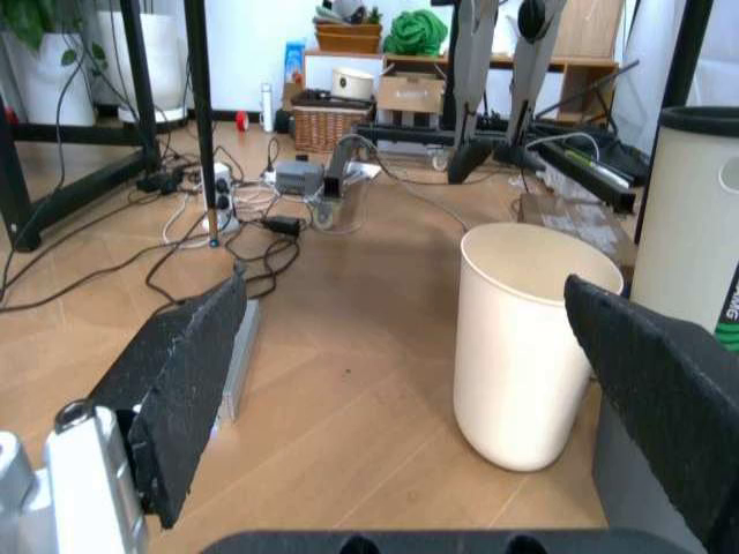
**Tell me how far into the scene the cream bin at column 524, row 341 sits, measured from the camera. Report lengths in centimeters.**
Approx. 48.0 centimeters.

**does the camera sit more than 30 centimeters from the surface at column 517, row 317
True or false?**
True.

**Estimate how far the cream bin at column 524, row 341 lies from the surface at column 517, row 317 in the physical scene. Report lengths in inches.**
Approx. 1.0 inches.

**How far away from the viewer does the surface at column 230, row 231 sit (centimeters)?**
Approx. 123.6 centimeters.

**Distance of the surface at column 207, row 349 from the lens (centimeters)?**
Approx. 9.1 centimeters.

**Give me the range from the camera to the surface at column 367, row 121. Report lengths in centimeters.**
Approx. 197.9 centimeters.

